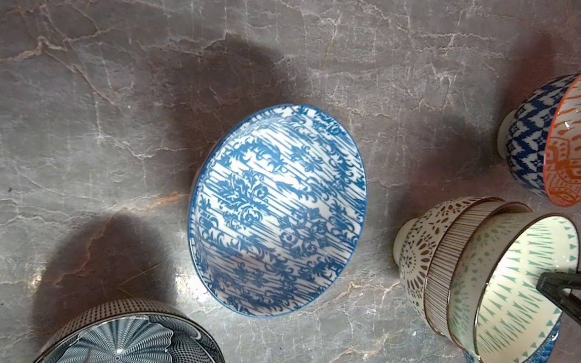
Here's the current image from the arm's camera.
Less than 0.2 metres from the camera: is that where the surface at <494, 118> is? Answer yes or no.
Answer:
No.
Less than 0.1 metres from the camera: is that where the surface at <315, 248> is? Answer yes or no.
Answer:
No.
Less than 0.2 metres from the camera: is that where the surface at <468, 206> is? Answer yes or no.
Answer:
No.
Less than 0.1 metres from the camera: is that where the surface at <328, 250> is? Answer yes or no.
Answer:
No.
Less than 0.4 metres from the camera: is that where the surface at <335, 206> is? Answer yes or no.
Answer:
Yes.
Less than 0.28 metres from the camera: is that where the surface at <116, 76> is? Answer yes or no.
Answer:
Yes.
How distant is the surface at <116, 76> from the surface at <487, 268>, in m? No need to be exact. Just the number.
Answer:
0.26
